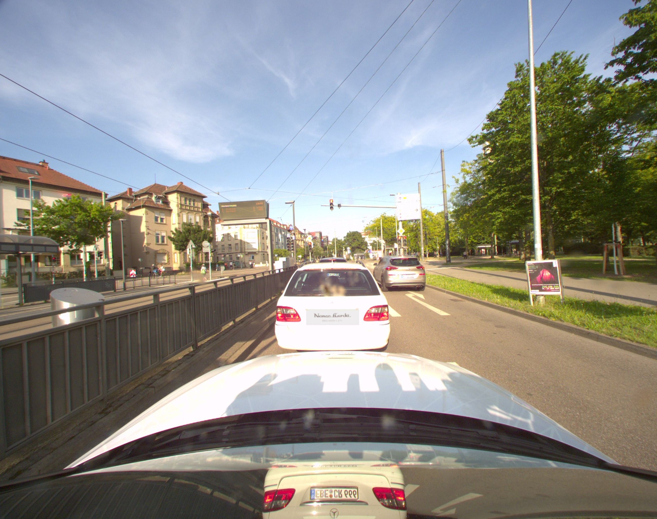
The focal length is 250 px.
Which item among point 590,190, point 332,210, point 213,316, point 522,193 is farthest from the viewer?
point 332,210

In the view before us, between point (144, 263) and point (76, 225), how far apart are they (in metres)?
17.2

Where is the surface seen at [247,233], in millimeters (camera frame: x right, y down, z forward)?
(-25948, -7363, 74494)

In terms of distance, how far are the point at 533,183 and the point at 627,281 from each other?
241 inches

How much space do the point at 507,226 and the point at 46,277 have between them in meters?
47.5

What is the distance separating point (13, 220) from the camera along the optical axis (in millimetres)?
30494

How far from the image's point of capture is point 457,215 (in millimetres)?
23109

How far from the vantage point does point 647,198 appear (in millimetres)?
8472

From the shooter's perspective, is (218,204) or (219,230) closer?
(218,204)

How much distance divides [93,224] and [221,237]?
5044 centimetres

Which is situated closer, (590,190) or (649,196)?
(649,196)

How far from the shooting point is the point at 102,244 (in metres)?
36.6

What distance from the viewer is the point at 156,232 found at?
45.5 metres

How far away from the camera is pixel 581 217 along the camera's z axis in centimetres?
1431

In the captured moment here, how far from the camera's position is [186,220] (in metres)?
48.9

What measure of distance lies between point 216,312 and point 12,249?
11.2m

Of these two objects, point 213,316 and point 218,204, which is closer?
point 213,316

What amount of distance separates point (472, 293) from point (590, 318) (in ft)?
13.1

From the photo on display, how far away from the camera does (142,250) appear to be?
1743 inches

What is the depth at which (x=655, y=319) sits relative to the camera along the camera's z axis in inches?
180

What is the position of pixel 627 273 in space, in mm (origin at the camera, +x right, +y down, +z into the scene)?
(13928, 724, 11623)

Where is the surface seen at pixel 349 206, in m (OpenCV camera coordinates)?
(1.28, -3.99, 19.32)

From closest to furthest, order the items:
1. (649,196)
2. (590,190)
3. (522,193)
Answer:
(649,196) < (590,190) < (522,193)
